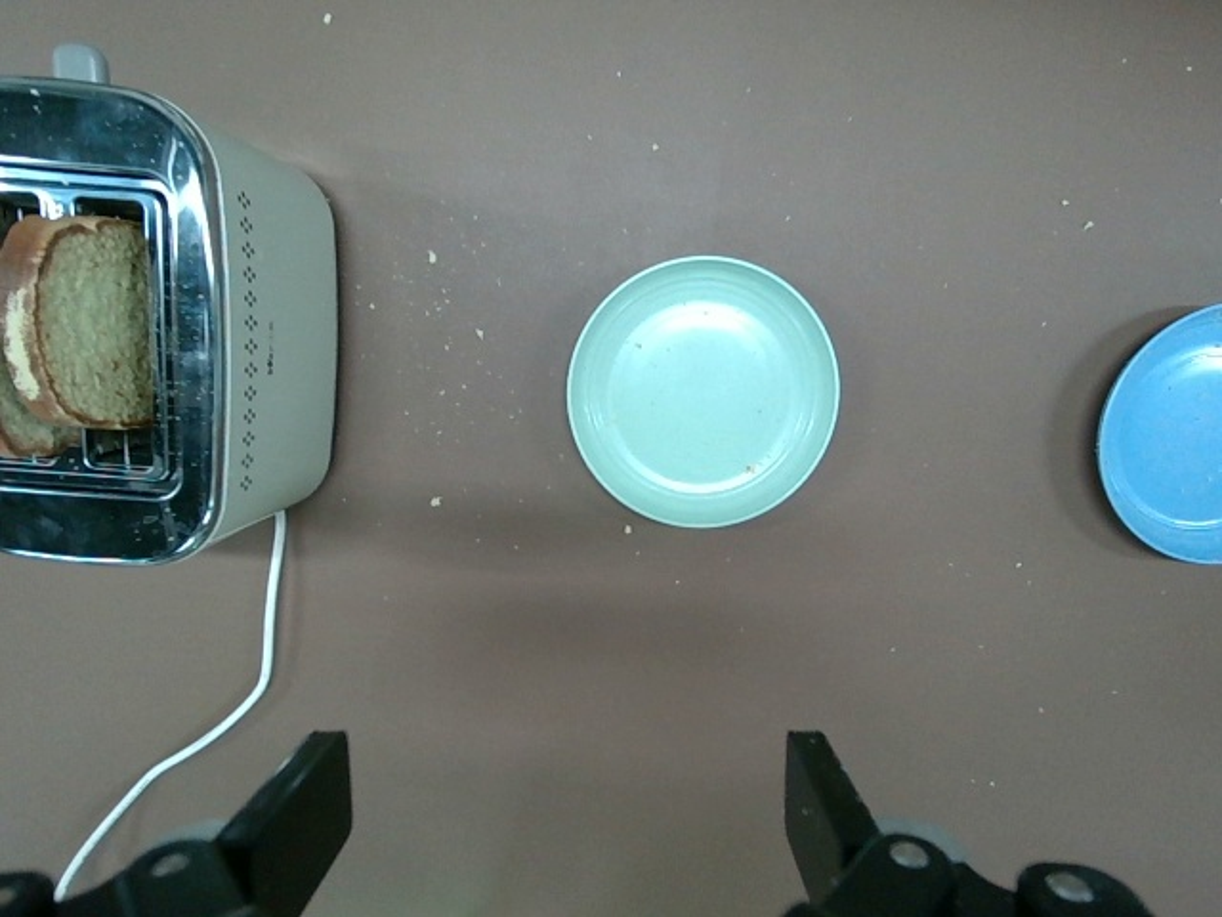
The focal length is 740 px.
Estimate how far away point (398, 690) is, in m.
0.607
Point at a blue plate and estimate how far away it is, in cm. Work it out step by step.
Location: (1159, 430)
Endpoints: (1159, 333), (1159, 551)
Size in pixels = 551 - 333 = 218 px
True size ≈ 16.5 cm
Depth = focal length · true size / size in pixels = 740 · 16.5 / 218 = 56.0 cm
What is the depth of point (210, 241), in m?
0.378
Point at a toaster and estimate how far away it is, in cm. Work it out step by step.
Location: (239, 230)
Endpoints: (168, 102), (168, 560)
Size in pixels = 560 - 102 = 458 px
True size ≈ 23.8 cm
Depth = focal length · true size / size in pixels = 740 · 23.8 / 458 = 38.5 cm
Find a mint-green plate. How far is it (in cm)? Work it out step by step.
Location: (701, 371)
Endpoints: (607, 489), (798, 297)
Size in pixels = √((798 - 607)² + (489 - 297)²) = 271 px
True size ≈ 19.9 cm
Depth = focal length · true size / size in pixels = 740 · 19.9 / 271 = 54.3 cm
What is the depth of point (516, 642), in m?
0.599
